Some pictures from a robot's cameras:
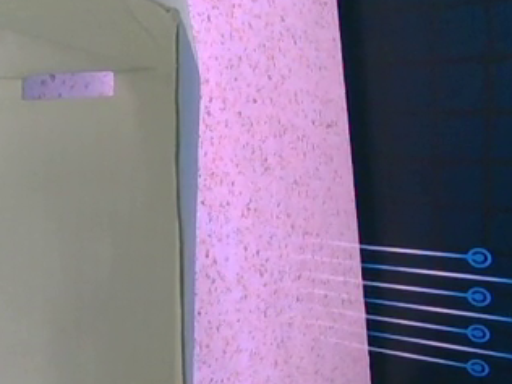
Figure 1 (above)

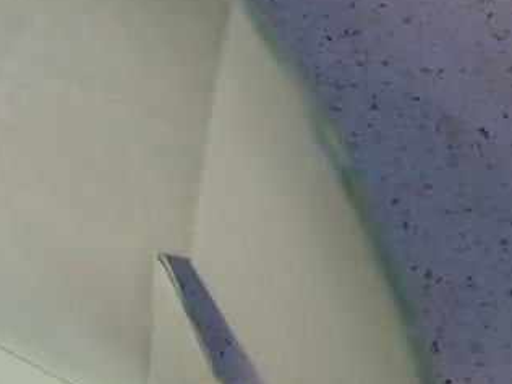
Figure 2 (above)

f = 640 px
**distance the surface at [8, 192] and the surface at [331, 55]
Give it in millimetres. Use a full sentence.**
The surface at [8, 192] and the surface at [331, 55] sit about 163 mm from each other.

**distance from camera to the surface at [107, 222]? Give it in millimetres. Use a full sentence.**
The distance from the camera to the surface at [107, 222] is 82 mm.

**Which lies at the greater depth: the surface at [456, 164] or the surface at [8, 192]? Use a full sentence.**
Of the surface at [456, 164] and the surface at [8, 192], the more distant from the viewpoint is the surface at [456, 164].

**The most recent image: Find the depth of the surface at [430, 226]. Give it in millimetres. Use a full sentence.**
The surface at [430, 226] has a depth from the camera of 214 mm.

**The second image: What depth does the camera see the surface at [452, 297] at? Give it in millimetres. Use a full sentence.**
Measured from the camera, the surface at [452, 297] is 207 mm away.

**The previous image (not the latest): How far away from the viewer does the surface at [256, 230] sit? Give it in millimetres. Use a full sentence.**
Judging by eye, the surface at [256, 230] is 360 mm from the camera.

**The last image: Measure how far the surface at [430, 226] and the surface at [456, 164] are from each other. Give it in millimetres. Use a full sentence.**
Taking depth into account, the surface at [430, 226] and the surface at [456, 164] are 24 mm apart.

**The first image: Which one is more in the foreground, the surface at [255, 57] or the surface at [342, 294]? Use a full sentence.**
Checking the surface at [255, 57] against the surface at [342, 294], the one with less depth is the surface at [255, 57].

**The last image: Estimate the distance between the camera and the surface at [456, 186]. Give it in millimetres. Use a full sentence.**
From the lens, the surface at [456, 186] is about 219 mm away.

